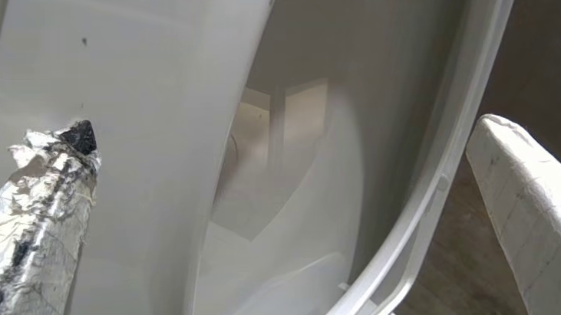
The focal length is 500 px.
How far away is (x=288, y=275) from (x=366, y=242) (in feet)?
0.246

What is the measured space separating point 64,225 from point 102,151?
4.1cm

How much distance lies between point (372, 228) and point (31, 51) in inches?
11.49

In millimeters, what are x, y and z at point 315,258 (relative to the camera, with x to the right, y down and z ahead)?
(22, 67, 335)

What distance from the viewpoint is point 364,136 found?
319mm

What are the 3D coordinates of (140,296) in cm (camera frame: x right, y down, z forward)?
(-4.9, 4.9, 17.1)

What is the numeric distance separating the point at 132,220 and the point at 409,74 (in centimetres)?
20.9

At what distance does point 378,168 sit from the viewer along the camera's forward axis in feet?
1.127

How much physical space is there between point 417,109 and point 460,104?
25 millimetres

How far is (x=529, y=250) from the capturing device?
103mm

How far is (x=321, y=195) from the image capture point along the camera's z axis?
1.031 feet

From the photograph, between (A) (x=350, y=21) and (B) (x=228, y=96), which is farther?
(A) (x=350, y=21)

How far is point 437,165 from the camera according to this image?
13.34 inches

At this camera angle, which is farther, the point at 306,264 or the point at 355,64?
the point at 306,264

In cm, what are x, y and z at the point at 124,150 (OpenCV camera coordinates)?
(-4.4, -0.2, 13.8)

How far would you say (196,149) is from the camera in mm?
150

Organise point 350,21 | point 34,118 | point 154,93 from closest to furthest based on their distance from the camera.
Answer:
point 34,118 → point 154,93 → point 350,21

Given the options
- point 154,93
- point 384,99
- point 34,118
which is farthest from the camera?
point 384,99

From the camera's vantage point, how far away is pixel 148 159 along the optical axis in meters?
0.144

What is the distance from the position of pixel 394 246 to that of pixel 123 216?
0.223m

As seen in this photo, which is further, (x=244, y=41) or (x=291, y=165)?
(x=291, y=165)

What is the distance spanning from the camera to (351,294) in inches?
12.90

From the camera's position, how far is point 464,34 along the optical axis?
0.954 ft
